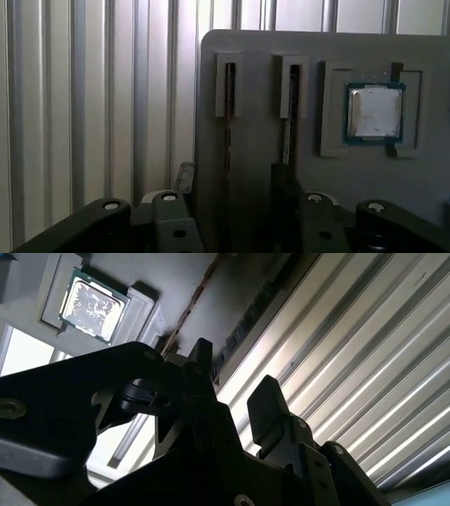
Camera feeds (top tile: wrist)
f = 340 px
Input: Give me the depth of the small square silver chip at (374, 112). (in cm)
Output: 19.9 centimetres
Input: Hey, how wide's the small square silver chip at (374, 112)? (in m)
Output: 0.035 metres
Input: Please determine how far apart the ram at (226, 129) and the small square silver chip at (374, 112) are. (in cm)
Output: 8.8 centimetres
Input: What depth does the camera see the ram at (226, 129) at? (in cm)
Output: 20.8 centimetres
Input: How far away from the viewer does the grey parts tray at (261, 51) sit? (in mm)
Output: 206 millimetres
